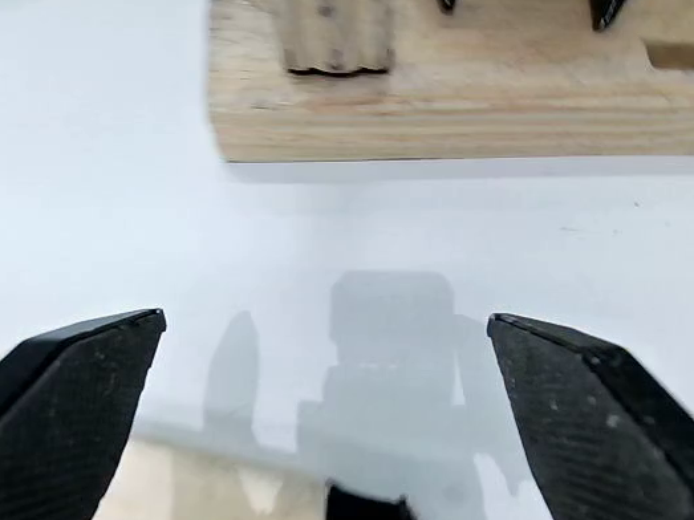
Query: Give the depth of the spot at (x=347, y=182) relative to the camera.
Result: ~16.6 centimeters
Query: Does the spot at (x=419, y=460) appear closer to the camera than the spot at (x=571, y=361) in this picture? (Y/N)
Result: N
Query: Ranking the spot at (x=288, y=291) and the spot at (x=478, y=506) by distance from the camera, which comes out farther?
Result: The spot at (x=288, y=291)
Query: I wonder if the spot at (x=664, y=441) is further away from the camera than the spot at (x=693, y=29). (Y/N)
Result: N
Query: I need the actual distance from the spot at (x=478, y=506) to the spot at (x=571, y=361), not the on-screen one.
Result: ~7.8 centimeters
